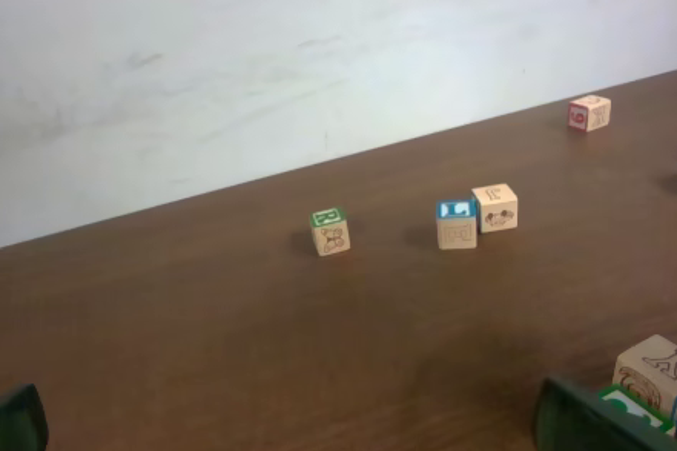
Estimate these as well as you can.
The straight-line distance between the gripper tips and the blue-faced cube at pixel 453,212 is three hundred forty-eight millimetres.
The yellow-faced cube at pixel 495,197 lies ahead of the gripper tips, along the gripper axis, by three hundred twenty millimetres.
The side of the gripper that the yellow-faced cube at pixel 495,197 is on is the right.
